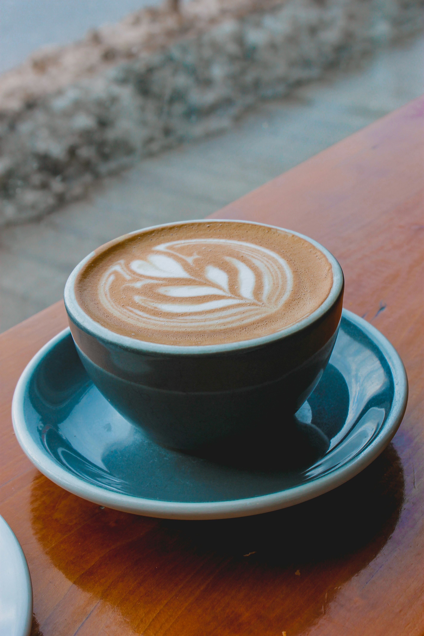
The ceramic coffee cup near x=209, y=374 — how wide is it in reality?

8.8 cm.

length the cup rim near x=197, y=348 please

10.2 cm.

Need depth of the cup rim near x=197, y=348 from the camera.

31.8 cm.

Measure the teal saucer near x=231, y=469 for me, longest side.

15.1 cm.

